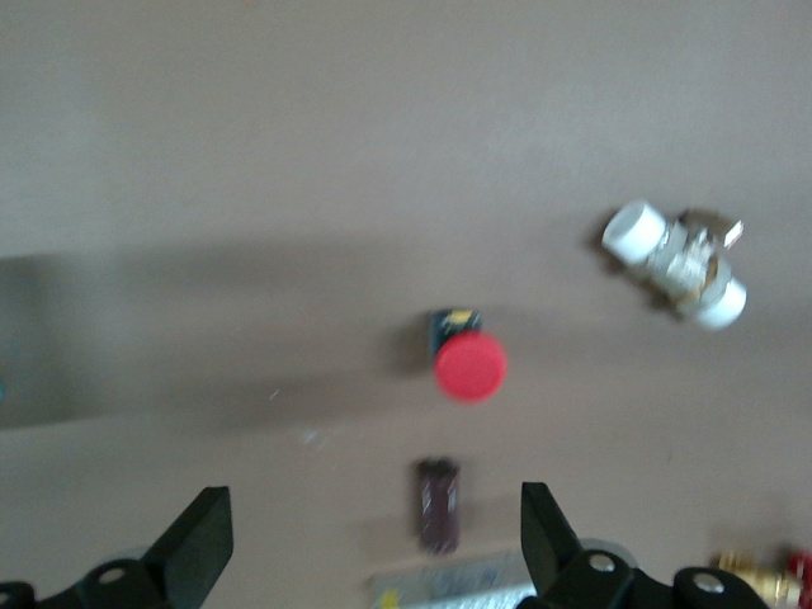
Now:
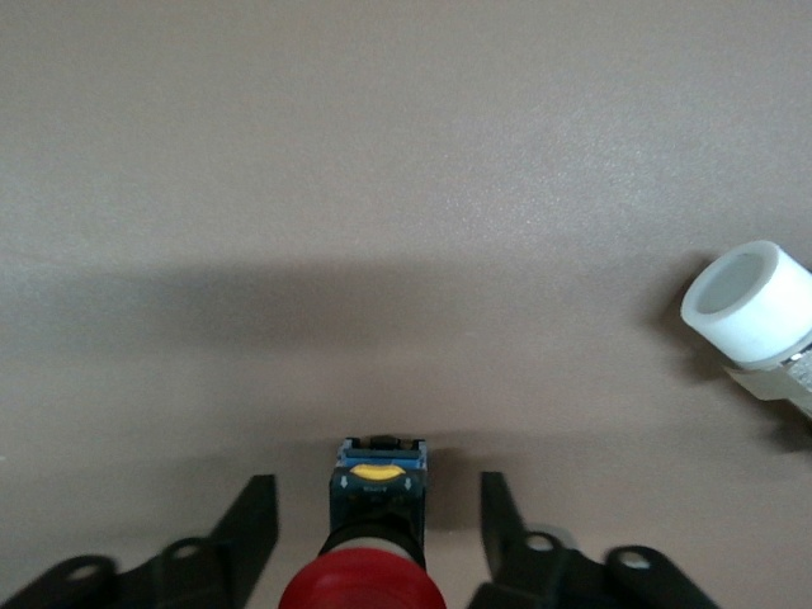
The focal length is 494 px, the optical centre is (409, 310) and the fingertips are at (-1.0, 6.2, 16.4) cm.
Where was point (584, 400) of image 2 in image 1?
[553, 288]
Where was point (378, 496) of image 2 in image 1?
[461, 328]
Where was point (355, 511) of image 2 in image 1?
[449, 336]
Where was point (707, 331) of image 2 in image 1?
[612, 249]
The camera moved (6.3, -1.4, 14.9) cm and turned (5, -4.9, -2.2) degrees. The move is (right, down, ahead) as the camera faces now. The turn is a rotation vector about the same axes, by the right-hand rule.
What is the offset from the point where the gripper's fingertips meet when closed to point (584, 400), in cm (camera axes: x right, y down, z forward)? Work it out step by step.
In image 1: (553, 288)
Lens distortion: small
Without the rotation = (553, 288) rotated by (-5, 4.9, 2.2) degrees = (600, 338)
Shift in y = 338 - 400 = -62 px
Pixels from centre = 338 - 310 = 28 px
Depth = (focal length * move down - pixels from centre * move ahead) / shift = (494 * (-1.4) - 28 * 14.9) / (-62) = (-691.6 - 417.2) / (-62) = -1108.8 / (-62) = 17.9 cm
Right of the camera = (x - centre x) * depth / focal length = (584 - 409) * 17.9 / 494 = 6.3 cm
Down from the camera = (y - centre y) * depth / focal length = (400 - 310) * 17.9 / 494 = 3.3 cm
From the fingertips = (right, down, depth) - fingertips = (6.3, 3.3, 17.9) - (-1.0, 6.2, 16.4) = (7.3, -2.9, 1.5) cm
Would closing now pinch that exact spot? no
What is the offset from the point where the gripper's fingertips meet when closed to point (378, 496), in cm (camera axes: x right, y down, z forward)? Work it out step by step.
In image 1: (461, 328)
Lens distortion: small
Without the rotation = (461, 328) rotated by (-5, 4.9, 2.2) degrees = (503, 375)
Shift in x = 503 - 378 = 125 px
Pixels from centre = 503 - 409 = 94 px
Depth = (focal length * move right - pixels from centre * move ahead) / shift = (494 * 6.3 - 94 * 14.9) / 125 = (3112.2 - 1400.6) / 125 = 1711.6 / 125 = 13.7 cm
Right of the camera = (x - centre x) * depth / focal length = (378 - 409) * 13.7 / 494 = -0.9 cm
Down from the camera = (y - centre y) * depth / focal length = (496 - 310) * 13.7 / 494 = 5.2 cm
From the fingertips = (right, down, depth) - fingertips = (-0.9, 5.2, 13.7) - (-1.0, 6.2, 16.4) = (0.1, -1.0, -2.7) cm
Would closing now pinch that exact spot? maybe
